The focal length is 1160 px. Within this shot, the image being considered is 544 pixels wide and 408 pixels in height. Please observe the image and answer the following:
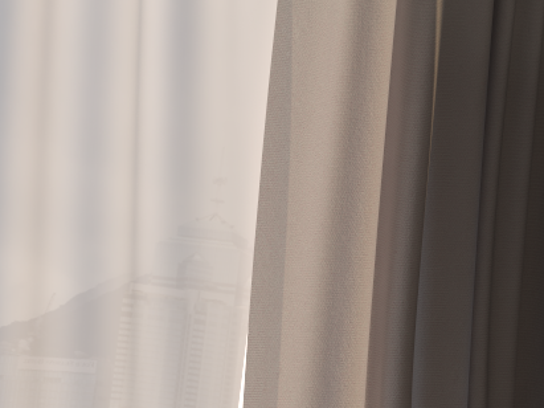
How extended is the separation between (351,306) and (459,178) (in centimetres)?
37

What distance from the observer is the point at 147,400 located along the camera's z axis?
211 cm

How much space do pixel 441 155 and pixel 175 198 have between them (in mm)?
566

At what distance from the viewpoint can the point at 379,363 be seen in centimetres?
225

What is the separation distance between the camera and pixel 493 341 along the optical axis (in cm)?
236

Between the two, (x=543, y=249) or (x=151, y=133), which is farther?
(x=543, y=249)

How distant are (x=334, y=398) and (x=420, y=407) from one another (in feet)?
0.68

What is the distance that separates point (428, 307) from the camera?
230 centimetres

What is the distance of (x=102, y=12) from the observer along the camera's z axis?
2.05m

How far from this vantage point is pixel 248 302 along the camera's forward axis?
7.15 feet

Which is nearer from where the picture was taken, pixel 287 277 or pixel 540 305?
pixel 287 277

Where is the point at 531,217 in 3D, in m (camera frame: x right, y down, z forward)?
(0.57, 0.03, 2.51)

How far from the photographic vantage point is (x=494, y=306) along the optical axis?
2373 mm

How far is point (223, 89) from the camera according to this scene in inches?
84.5

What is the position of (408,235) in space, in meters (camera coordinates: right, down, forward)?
(0.26, 0.06, 2.20)

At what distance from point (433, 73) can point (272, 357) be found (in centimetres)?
63

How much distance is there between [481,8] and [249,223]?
666 mm

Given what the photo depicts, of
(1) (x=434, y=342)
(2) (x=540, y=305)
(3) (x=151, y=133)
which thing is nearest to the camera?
(3) (x=151, y=133)

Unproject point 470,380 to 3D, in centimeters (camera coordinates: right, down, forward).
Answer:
(40, 35, 230)

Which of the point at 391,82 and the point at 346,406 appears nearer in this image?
the point at 346,406

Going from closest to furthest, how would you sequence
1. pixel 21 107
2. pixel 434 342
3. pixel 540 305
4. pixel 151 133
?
pixel 21 107, pixel 151 133, pixel 434 342, pixel 540 305

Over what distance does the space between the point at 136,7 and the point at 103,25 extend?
0.07 meters

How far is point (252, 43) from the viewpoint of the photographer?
2.21m
